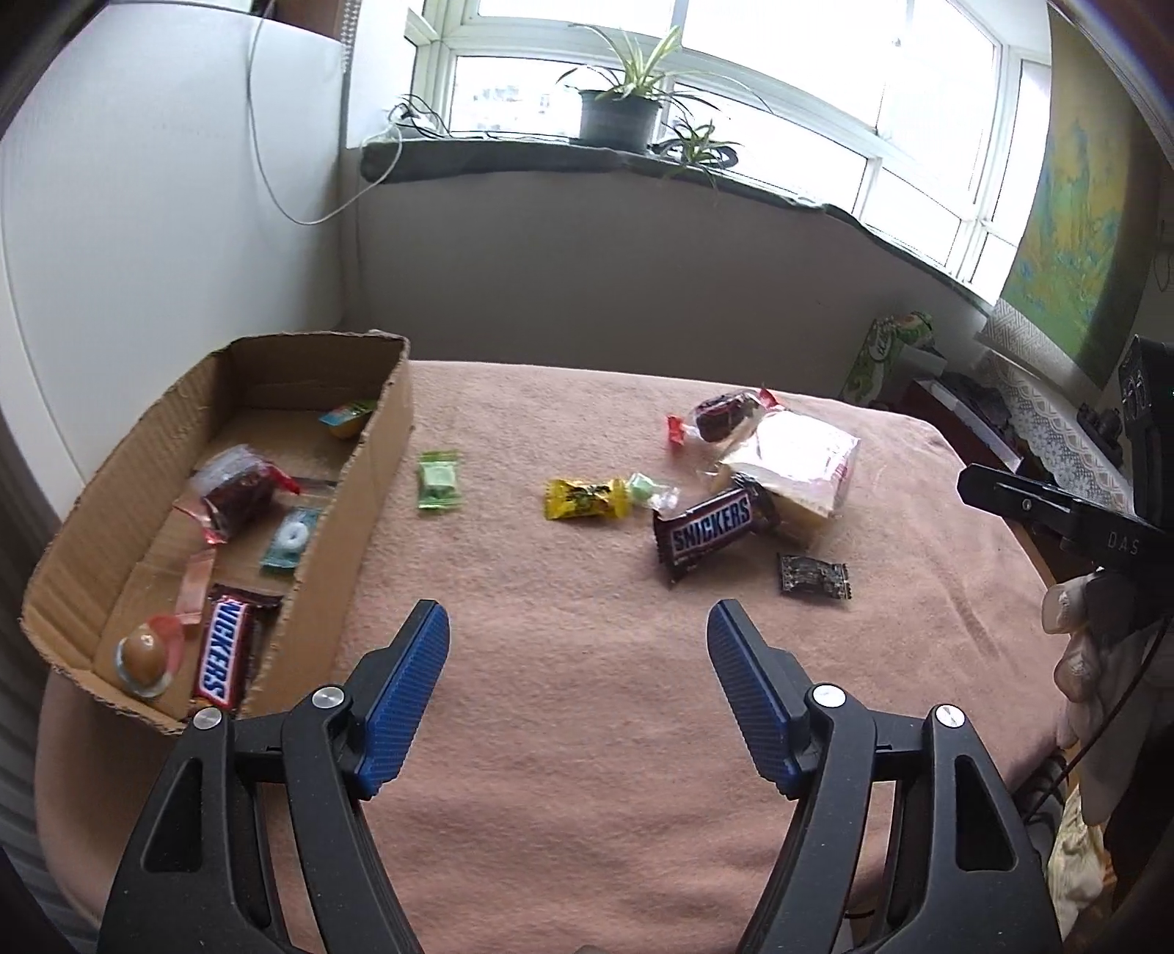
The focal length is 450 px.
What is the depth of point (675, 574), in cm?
23.7
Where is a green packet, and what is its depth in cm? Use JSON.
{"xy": [438, 492], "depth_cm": 25.5}
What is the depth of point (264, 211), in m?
0.359
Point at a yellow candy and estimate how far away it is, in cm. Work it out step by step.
Location: (569, 498)
Edges: (545, 499), (628, 498)
Size in the image = sqrt((628 - 545)^2 + (499 - 498)^2) = 83 px
Actual size: about 4.9 cm
Depth = focal length * actual size / size in the image = 450 * 4.9 / 83 = 26.6 cm
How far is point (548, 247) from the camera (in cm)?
67.4
